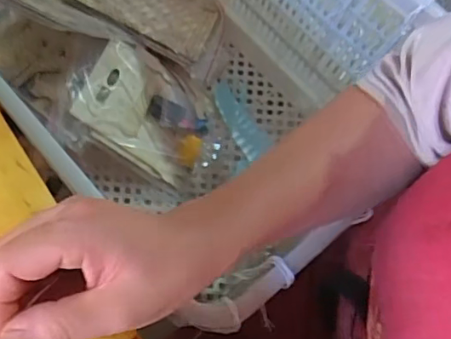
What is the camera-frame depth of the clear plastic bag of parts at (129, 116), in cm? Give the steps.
Edge pixels: (70, 92), (191, 172)
Physical size across the line of sight ≈ 21.7 cm
Apparent size = √((191 − 70)² + (172 − 92)²) = 145 px
Focal length ≈ 540 px
Depth = focal length × physical size / apparent size = 540 × 21.7 / 145 = 80.8 cm
